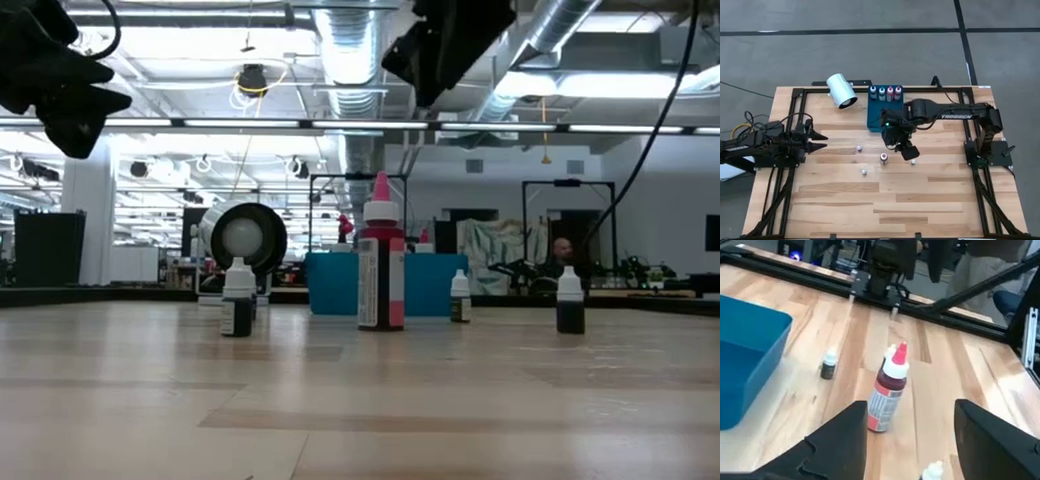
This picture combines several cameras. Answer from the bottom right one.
- Would the pink-topped bottle located at 887,388 go between two walls 5 cm apart? Reply YES or NO.
- YES
